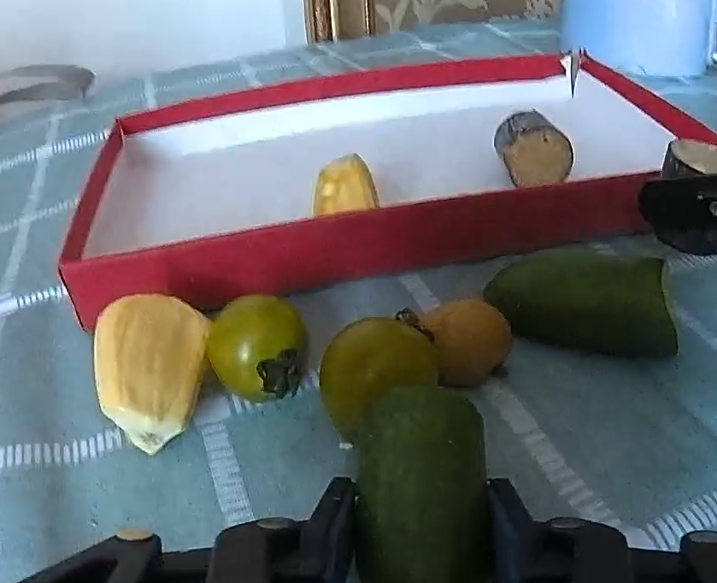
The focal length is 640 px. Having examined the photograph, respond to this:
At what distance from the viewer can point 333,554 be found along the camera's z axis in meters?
0.103

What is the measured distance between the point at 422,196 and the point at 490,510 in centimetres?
21.7

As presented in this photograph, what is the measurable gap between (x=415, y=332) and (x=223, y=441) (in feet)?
0.231

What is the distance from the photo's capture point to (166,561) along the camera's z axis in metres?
0.096

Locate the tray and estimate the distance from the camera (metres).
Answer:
[257,267], 0.245 metres

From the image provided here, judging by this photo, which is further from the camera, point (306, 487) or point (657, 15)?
point (657, 15)

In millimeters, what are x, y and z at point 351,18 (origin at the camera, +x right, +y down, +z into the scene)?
(-13, -320, 703)

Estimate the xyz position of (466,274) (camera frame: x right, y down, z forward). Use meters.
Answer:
(0.044, -0.007, 0.263)

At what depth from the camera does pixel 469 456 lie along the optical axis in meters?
0.136

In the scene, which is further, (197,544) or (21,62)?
(21,62)

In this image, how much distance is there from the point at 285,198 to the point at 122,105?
281mm

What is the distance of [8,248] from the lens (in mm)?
324

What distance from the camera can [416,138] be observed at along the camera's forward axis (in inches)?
14.95

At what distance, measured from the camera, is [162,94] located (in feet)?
1.742

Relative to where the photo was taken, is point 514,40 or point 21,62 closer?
point 514,40

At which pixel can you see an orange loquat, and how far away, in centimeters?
[471, 339], 19.9 centimeters

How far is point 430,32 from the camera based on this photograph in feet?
2.135

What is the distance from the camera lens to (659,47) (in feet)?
1.647

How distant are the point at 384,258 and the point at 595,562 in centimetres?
18.3
